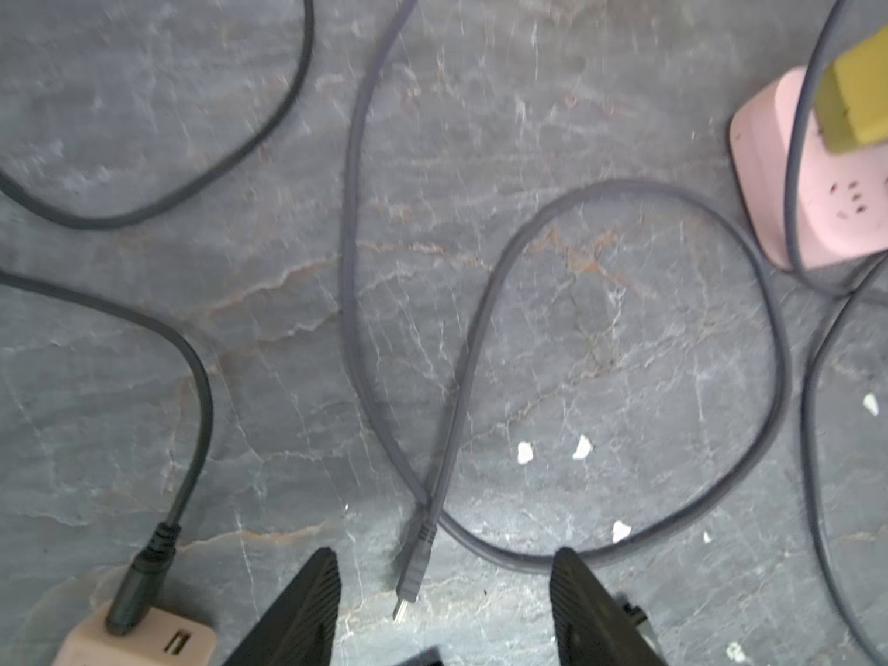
distance from fingertips to the beige charger at (131, 662), in meters?
Estimated at 0.104 meters.
